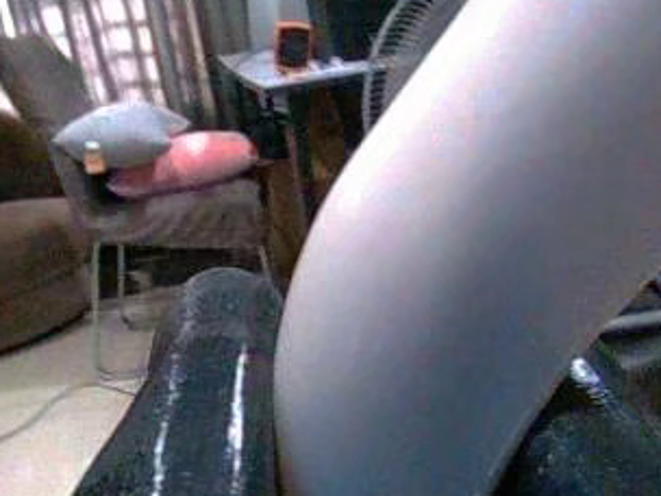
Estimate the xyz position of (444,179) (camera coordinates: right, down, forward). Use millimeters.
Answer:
(8, -5, 62)

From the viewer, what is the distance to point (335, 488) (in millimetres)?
67

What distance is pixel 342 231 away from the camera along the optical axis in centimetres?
6.8

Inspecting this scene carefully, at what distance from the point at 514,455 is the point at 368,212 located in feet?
0.07

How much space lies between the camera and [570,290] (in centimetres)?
6.2

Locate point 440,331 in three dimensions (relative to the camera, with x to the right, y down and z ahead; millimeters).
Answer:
(8, 6, 62)

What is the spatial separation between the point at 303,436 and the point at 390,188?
2.0 centimetres

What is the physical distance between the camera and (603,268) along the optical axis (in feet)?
0.21

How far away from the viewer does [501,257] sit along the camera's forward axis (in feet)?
0.20

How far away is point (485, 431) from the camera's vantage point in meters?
0.06

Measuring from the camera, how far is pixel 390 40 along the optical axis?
1.02 m

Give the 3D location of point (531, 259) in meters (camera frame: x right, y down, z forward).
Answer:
(0.014, 0.001, 0.061)

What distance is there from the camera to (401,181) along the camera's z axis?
0.07m

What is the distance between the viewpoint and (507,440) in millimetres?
65
